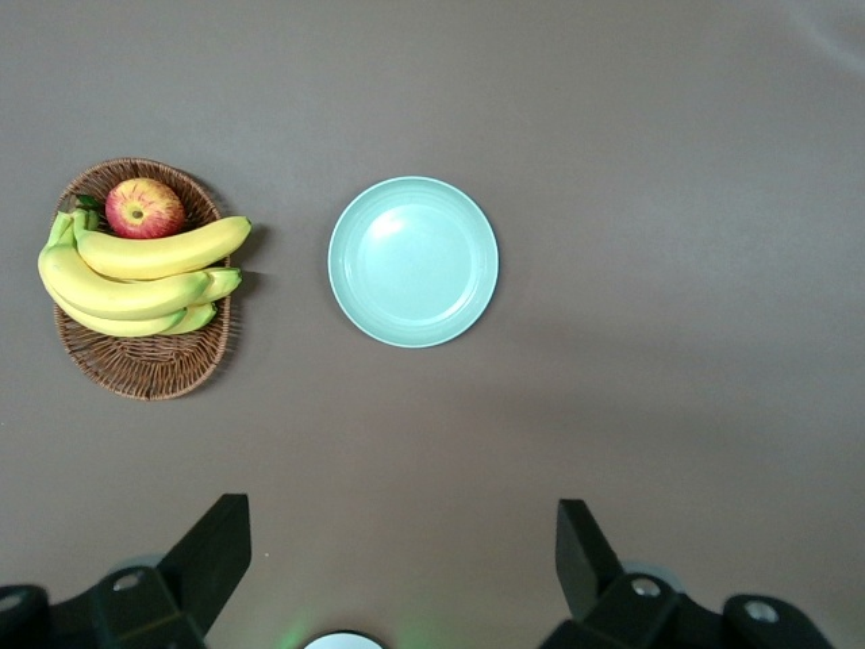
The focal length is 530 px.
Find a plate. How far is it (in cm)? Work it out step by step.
Location: (412, 256)
Endpoints: (413, 176), (413, 346)
Size in pixels = 346 − 176 = 170 px
Actual size ≈ 19.9 cm
Distance from the camera = focal length × actual size ÷ size in pixels = 530 × 19.9 ÷ 170 = 62.0 cm
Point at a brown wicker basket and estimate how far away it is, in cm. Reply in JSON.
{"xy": [154, 368], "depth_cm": 64.8}
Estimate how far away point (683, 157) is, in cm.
62.2
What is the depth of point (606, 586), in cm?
11.3
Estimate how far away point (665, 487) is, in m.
0.693
